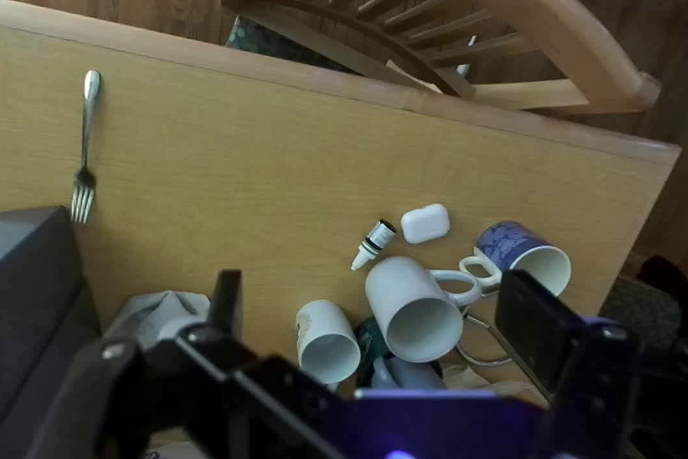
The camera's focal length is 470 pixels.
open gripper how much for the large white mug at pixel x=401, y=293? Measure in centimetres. 10.9
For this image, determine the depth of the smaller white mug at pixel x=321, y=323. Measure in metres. 0.590
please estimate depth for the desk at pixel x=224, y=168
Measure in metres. 0.546
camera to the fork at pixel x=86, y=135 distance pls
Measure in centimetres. 51.0
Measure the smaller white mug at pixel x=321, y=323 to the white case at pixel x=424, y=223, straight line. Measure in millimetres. 176
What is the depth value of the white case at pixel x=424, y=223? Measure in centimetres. 57.5
